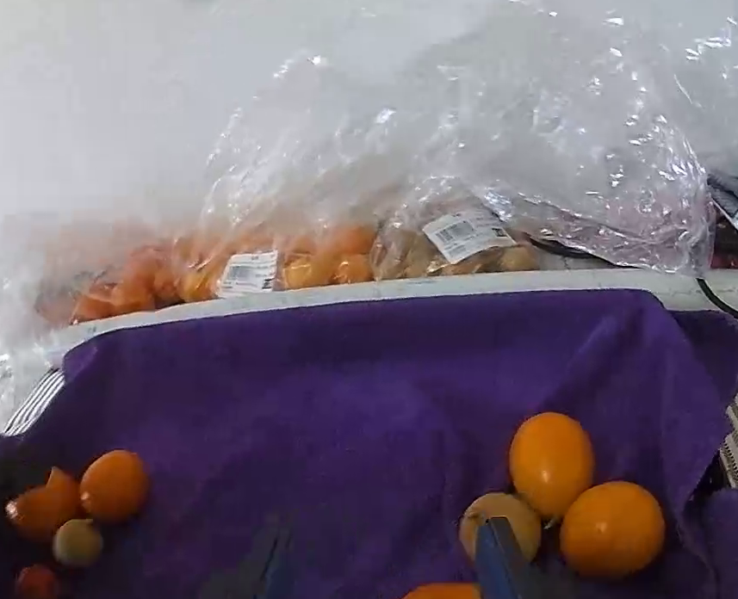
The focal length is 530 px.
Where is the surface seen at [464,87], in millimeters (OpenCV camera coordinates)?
(66, -155, 358)

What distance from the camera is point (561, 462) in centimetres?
16.8

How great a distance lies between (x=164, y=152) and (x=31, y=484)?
35.2 cm

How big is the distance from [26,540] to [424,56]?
0.404 m

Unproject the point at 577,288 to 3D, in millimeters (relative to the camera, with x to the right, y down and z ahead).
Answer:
(109, -8, 264)

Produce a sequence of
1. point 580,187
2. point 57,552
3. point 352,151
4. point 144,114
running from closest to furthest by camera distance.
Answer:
point 57,552 → point 580,187 → point 352,151 → point 144,114

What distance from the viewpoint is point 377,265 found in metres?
0.353

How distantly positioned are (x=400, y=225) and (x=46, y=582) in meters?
0.292

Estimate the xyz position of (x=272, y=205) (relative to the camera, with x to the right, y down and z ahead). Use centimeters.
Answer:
(-7.6, -7.7, 41.6)

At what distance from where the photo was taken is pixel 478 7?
339mm

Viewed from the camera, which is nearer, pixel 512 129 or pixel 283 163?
pixel 512 129

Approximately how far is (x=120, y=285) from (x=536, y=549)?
0.395 meters

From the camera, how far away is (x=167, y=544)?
0.657ft

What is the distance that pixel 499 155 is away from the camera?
33.8 cm

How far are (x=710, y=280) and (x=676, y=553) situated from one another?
181mm

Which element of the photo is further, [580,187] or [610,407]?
[580,187]

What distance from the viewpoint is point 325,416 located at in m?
0.252

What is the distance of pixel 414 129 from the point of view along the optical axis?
378mm

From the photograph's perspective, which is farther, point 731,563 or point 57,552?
point 57,552

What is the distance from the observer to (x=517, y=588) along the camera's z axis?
0.081 meters

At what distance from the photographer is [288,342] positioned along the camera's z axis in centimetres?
29.2

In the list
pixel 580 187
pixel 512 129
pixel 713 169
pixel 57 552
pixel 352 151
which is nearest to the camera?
pixel 57 552

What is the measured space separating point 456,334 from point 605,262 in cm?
11.0
